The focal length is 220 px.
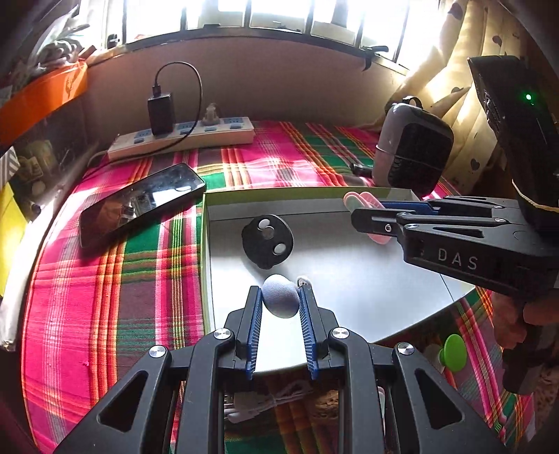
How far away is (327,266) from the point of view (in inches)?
7.28

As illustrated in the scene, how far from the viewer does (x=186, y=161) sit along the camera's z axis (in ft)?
0.92

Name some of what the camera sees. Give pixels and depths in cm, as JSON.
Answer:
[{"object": "black phone", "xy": [140, 203], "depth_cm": 19.7}, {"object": "black round disc", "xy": [267, 241], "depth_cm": 17.3}]

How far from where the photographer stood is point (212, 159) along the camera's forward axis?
0.935 feet

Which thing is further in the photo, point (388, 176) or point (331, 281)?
point (388, 176)

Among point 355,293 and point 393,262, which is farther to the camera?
point 393,262

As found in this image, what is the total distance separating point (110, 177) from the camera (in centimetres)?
24.3

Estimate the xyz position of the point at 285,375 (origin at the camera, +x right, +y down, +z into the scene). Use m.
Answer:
(0.004, 0.092, 0.123)

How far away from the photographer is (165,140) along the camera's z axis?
0.28 metres

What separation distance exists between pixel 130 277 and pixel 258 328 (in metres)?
0.14

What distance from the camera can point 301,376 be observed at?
4.83 inches

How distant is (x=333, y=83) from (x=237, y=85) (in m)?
0.23

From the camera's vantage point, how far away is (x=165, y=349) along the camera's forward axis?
0.06 metres

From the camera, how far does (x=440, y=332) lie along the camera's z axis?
148 mm

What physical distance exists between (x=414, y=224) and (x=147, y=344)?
7.30 inches

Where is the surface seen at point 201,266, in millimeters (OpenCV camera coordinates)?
(-50, 19, 132)

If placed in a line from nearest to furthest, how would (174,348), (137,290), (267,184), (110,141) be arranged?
(174,348) → (137,290) → (267,184) → (110,141)

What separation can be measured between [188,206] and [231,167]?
8.9cm
